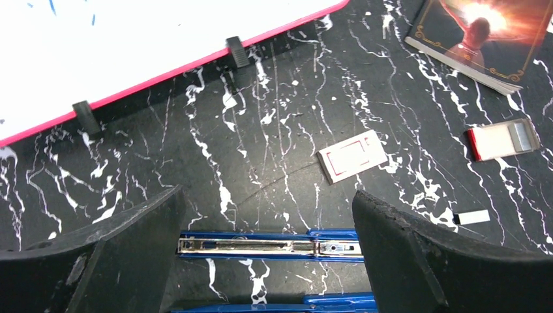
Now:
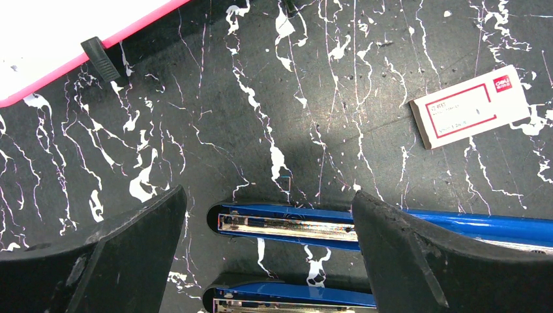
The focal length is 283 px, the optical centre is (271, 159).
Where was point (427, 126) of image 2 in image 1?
[329, 168]
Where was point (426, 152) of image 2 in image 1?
[331, 187]
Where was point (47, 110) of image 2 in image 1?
[13, 161]
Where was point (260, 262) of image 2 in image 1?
[211, 285]
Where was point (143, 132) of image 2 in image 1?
[109, 177]
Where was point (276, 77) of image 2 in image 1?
[224, 135]
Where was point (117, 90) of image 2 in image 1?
[88, 143]
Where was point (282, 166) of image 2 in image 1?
[228, 201]
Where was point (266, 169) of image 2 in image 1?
[216, 204]
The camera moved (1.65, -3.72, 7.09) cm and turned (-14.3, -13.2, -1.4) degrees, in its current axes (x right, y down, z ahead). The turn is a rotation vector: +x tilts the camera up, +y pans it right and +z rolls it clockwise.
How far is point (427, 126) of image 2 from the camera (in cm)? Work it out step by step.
Same point in image 1: (329, 168)
Lens distortion: small
Without the rotation = (329, 168) rotated by (14.3, 13.2, 1.4) degrees = (405, 96)
Shift in y = 96 - 126 = -30 px
Pixels from centre = 96 - 159 = -63 px
Depth = (focal length * move down - pixels from centre * move ahead) / shift = (283 * (-3.72) - (-63) * 7.09) / (-30) = (-1052.76 - (-446.67)) / (-30) = -606.09 / (-30) = 20.2 cm
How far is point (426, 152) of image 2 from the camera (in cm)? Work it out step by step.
Same point in image 1: (331, 187)
Lens distortion: small
Without the rotation = (331, 187) rotated by (14.3, 13.2, 1.4) degrees = (405, 117)
Shift in y = 117 - 152 = -35 px
Pixels from centre = 117 - 159 = -42 px
Depth = (focal length * move down - pixels from centre * move ahead) / shift = (283 * (-3.72) - (-42) * 7.09) / (-35) = (-1052.76 - (-297.78)) / (-35) = -754.98 / (-35) = 21.6 cm
